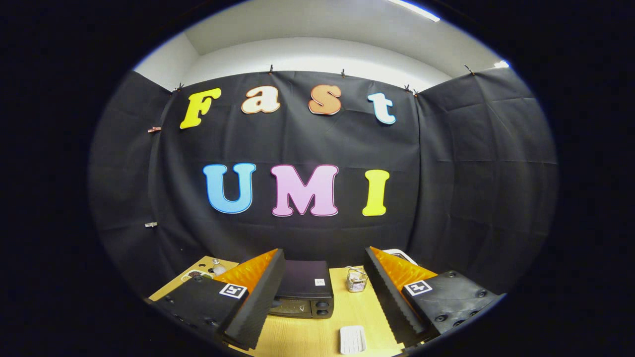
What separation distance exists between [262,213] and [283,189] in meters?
0.20

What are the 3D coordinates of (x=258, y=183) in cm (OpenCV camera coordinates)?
(-35.8, -0.9, 86.2)

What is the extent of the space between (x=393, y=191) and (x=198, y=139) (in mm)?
1335

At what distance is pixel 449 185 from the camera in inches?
32.32

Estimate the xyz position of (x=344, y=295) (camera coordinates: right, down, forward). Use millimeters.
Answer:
(84, 489, 483)

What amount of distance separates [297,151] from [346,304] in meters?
0.87

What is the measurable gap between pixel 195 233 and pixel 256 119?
0.92m

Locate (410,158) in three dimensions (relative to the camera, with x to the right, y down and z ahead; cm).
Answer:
(60.1, -20.6, 98.8)

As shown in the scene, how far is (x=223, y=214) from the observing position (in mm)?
827

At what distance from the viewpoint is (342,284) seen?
1.852ft

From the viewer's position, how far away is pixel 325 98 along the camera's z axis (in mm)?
893

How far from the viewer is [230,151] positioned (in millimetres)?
834

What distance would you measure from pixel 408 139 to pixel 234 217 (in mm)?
1269

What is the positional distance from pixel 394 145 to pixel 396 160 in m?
0.12

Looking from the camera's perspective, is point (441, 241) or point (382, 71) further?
point (382, 71)

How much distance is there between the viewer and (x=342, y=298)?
0.47 m

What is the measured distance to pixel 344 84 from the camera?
0.91 meters

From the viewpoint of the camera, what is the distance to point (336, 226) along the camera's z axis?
92.0cm

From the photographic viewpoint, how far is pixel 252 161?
2.806 ft
